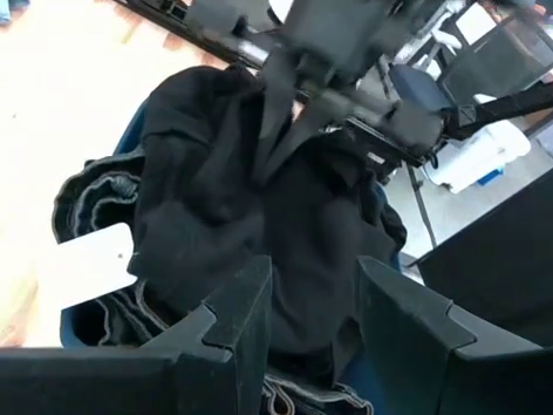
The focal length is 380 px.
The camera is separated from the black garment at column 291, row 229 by 10.7 in.
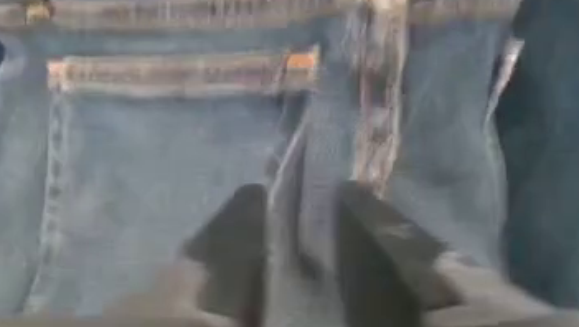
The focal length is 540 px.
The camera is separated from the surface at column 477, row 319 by 2.4 in.
